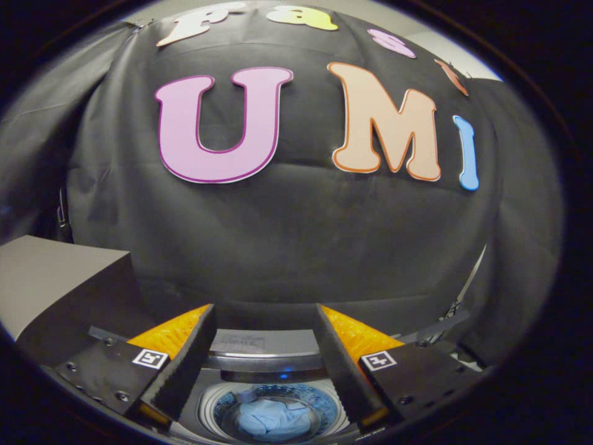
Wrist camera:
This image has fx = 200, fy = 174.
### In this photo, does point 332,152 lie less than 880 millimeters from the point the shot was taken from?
yep

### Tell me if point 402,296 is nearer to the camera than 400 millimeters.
nope

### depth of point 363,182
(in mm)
approximately 408 millimeters

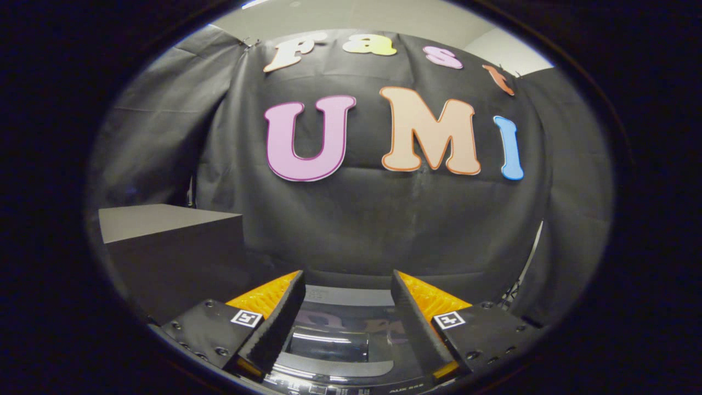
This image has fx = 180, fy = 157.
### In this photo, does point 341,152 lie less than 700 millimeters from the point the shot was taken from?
yep

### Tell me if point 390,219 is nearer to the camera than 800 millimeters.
yep

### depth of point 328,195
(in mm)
approximately 518 millimeters

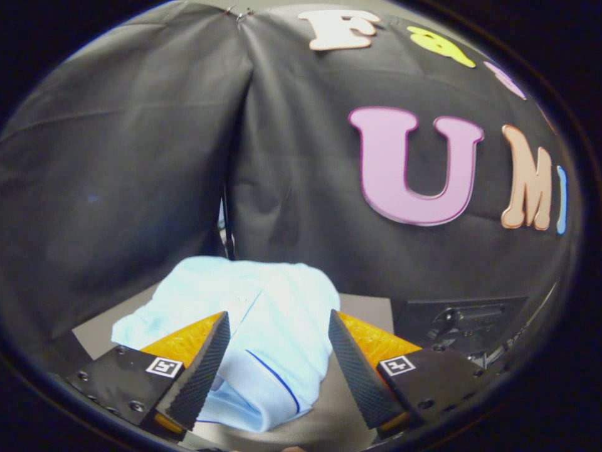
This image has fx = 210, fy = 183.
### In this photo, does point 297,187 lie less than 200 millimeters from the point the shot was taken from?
nope

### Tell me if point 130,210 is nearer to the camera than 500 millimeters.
yep

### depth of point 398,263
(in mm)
approximately 481 millimeters

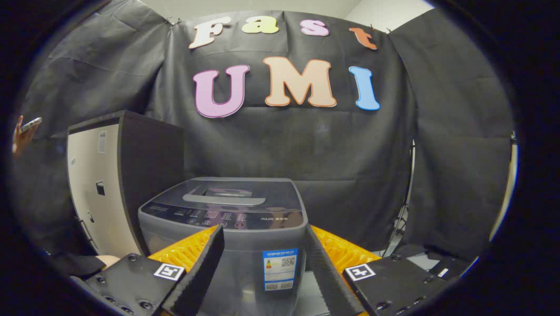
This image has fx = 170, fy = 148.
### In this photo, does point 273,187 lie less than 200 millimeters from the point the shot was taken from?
nope

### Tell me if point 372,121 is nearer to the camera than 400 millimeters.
nope

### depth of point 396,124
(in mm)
approximately 784 millimeters

